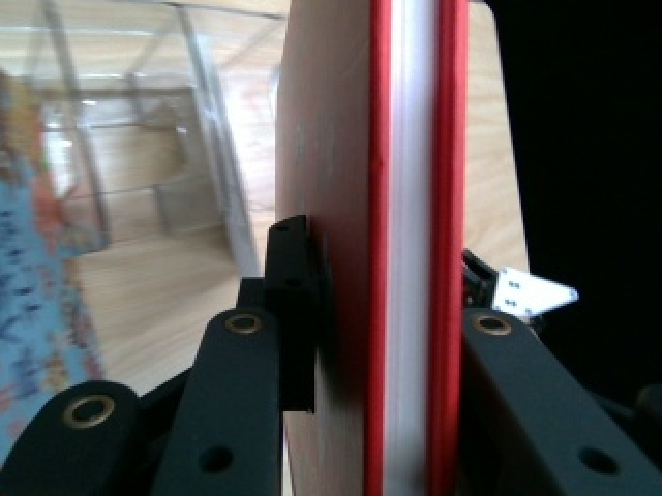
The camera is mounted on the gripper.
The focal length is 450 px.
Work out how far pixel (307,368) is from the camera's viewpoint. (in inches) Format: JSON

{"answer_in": 3.4}

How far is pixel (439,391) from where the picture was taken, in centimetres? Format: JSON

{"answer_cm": 6.2}

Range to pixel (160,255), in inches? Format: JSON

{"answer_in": 15.3}

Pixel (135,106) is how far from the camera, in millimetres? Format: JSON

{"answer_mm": 378}

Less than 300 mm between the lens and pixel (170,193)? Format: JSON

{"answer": false}

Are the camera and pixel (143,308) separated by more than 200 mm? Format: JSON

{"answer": true}

